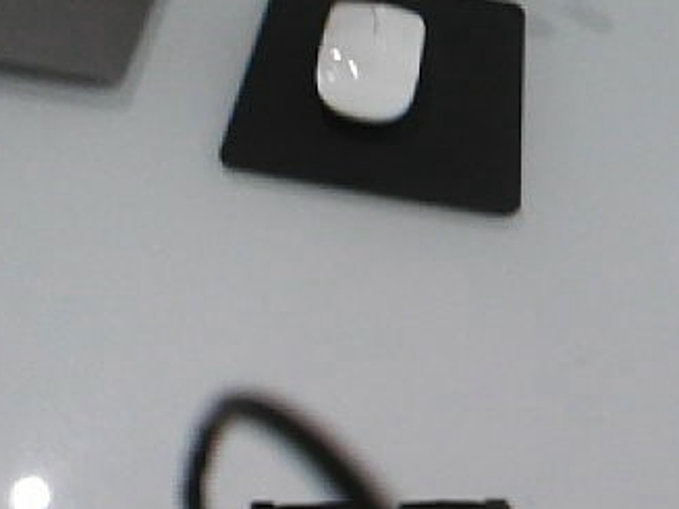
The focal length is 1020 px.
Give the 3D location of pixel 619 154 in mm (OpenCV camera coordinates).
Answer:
(164, -58, 600)

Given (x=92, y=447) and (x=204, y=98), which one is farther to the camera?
(x=204, y=98)

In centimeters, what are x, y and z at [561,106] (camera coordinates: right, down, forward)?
(13.6, -9.0, 62.7)

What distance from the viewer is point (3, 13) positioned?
610 millimetres

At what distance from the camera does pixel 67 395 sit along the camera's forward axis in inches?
17.21

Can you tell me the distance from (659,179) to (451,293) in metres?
0.164

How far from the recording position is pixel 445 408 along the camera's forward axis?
45.4 cm

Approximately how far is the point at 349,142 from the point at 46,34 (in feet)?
0.613

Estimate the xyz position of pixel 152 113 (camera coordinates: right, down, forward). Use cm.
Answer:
(-10.4, -7.8, 57.8)

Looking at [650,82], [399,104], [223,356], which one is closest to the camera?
[223,356]

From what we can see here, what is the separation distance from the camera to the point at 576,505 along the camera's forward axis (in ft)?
1.395

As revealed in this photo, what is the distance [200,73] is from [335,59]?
0.081m

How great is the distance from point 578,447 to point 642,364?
6.4cm

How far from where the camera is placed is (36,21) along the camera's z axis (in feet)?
1.996

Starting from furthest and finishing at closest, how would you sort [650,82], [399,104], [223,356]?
1. [650,82]
2. [399,104]
3. [223,356]

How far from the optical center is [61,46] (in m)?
0.596

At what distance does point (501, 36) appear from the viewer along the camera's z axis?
26.33 inches

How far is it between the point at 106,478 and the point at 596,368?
0.230 meters

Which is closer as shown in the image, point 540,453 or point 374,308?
point 540,453

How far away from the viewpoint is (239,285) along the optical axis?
49.4cm

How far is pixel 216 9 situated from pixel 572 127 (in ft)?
0.770

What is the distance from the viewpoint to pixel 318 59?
597 millimetres

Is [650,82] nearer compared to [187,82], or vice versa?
[187,82]
